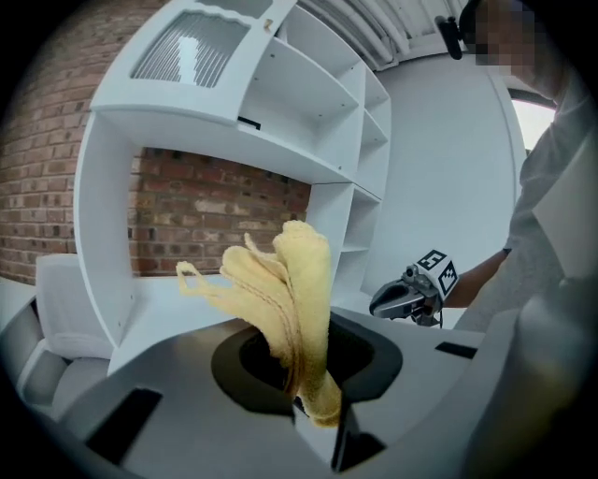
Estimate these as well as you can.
I'd like the distance from the camera to the point at (384, 209). Report lengths in inches.

Approximately 35.3 inches.

From the point at (390, 293), how far is the point at (297, 161) in inches?

~16.3 inches

Given the point at (379, 156) and the point at (370, 281), return the one closer to the camera.

The point at (379, 156) is closer.

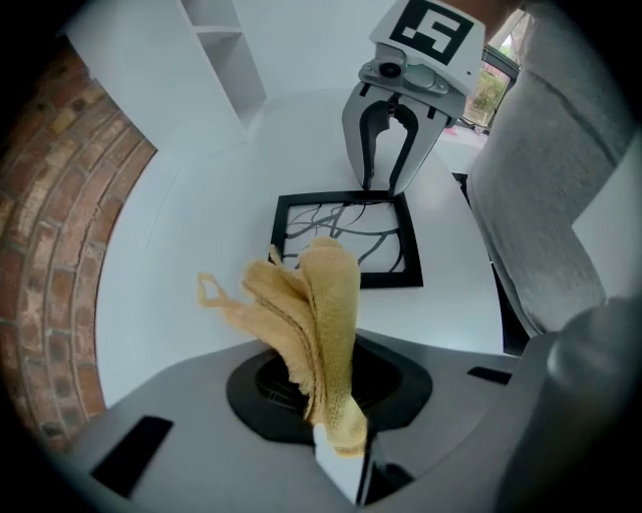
I'd like the distance from the camera to the point at (286, 214). Report lengths in inches.

Approximately 6.7 inches.

From the point at (457, 195), how far is the point at (273, 117) in inches?

~16.9 inches

Given the point at (377, 145) and the point at (426, 275), return the one closer to the camera.

The point at (426, 275) is closer.

